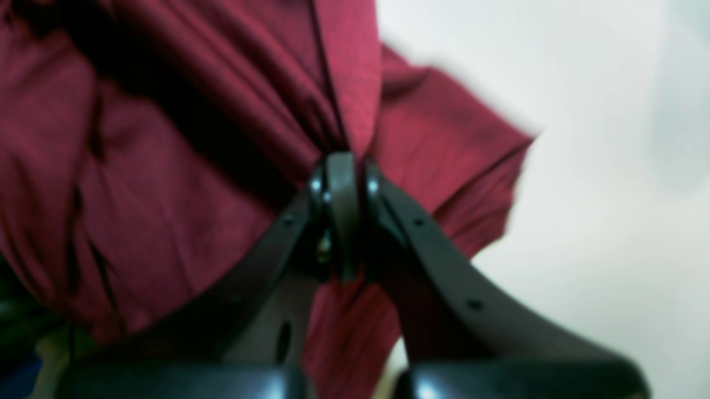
Q1. Depth-wise, how much farther is point <700, 349> than point <336, 117>, in m?
A1. Roughly 0.083 meters farther from the camera.

Q2. the depth at point <631, 273>, in m?
A2. Depth: 0.200 meters.

Q3. what depth is point <430, 346> at
Answer in m.
A3. About 0.070 meters.

Q4. In this picture, how far from the camera is point <605, 31>, in m?
A4. It's roughly 0.213 meters from the lens.

Q5. Is point <546, 64> nearer than 0.3 meters to the camera or not?
A5. Yes

Q6. Now find how far point <336, 117> is from point <669, 384>. Answer in m.
A6. The distance is about 0.281 meters.

